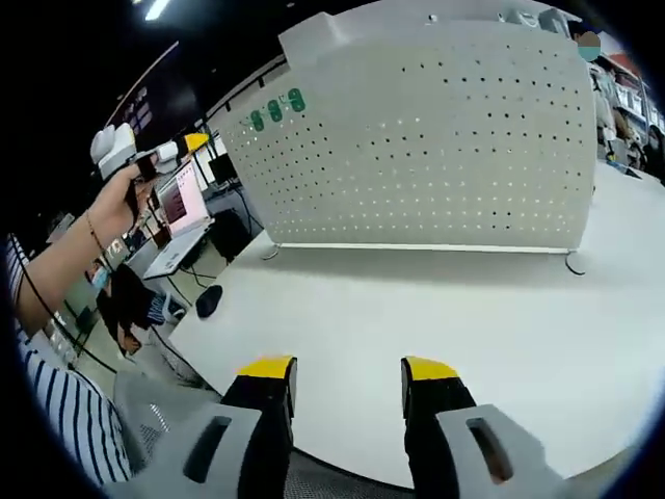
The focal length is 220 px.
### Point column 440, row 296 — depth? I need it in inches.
The camera is 11.7 inches from point column 440, row 296.

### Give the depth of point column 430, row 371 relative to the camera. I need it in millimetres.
About 82 millimetres.

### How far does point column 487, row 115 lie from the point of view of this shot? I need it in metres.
Close to 0.201 metres.

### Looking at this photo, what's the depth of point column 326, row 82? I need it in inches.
Its depth is about 10.1 inches.

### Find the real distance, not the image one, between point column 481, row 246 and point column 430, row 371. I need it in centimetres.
The distance is about 32.9 centimetres.

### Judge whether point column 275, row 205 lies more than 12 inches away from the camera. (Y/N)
Y

